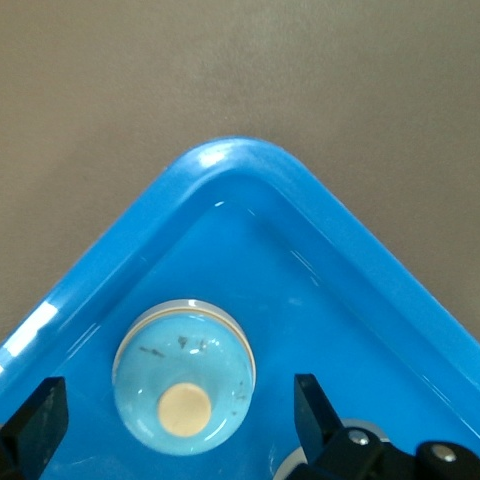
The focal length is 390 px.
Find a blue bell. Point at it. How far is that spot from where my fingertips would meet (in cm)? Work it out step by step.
Where the fingertips would meet: pixel (180, 382), depth ~ 16.4 cm
Blue bell: pixel (184, 377), depth ~ 14.9 cm
Ahead = object depth - fingertip depth = 14.9 - 16.4 = -1.5 cm
Right of the fingertips ~ 0.3 cm
Down from the fingertips ~ -0.7 cm
Straight-line distance = sqrt(ahead**2 + right**2 + down**2) = sqrt((-1.5)**2 + 0.3**2 + (-0.7)**2) = 1.7 cm
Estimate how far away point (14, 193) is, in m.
0.180
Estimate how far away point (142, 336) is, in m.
0.154
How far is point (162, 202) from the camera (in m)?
0.149
